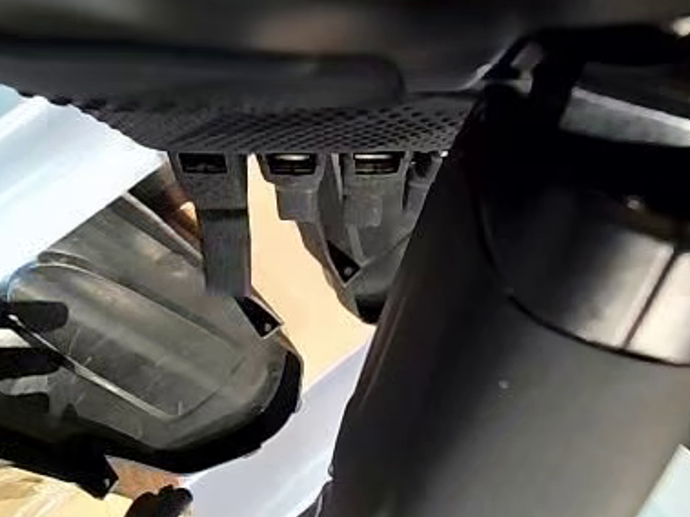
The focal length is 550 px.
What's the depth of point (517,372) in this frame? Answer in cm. 5.8 centimetres
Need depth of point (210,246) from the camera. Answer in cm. 15.5 centimetres
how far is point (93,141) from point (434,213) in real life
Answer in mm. 116 millimetres
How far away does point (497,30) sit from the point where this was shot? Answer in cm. 5.3 centimetres
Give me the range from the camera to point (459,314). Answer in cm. 6.1 centimetres
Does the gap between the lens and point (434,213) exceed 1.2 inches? Yes
